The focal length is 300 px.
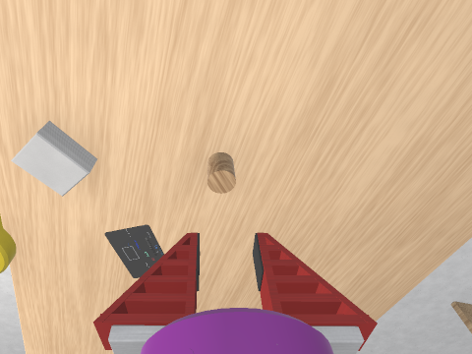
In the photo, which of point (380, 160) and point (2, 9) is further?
point (380, 160)

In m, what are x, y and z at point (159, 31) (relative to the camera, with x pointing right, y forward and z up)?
(-0.055, 0.208, 0.105)

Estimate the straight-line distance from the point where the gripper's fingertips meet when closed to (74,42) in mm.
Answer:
183

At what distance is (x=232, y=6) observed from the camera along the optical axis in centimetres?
20.5

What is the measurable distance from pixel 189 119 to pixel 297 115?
3.61 inches

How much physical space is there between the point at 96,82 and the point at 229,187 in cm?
13.8

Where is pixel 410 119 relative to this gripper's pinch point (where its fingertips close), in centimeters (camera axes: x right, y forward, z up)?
(15.2, 11.4, 8.3)

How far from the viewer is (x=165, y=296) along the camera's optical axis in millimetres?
116

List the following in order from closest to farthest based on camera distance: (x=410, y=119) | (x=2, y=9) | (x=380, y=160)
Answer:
(x=2, y=9), (x=410, y=119), (x=380, y=160)

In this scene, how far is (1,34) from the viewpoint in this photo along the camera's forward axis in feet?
0.648

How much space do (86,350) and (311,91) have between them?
528mm

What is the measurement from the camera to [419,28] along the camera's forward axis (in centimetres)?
22.6

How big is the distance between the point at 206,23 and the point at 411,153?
0.215 meters

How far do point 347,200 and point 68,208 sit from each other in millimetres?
292

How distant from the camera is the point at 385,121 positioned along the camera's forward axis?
26.8cm

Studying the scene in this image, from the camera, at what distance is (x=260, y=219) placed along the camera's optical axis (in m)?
0.325

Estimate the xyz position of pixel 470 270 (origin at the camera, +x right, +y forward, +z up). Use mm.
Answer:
(1114, 1545, -445)

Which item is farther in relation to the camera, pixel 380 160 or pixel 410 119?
pixel 380 160

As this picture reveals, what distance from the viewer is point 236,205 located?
1.017ft

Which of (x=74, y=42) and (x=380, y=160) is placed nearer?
(x=74, y=42)

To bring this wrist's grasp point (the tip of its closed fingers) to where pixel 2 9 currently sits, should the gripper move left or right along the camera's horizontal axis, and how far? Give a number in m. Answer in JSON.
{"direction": "left", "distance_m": 0.157}

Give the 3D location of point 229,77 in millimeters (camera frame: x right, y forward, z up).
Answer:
(-5, 232, 78)

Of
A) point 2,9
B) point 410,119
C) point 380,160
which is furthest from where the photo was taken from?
point 380,160

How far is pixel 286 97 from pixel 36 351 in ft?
1.861

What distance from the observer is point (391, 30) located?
0.225 metres

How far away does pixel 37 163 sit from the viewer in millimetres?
234
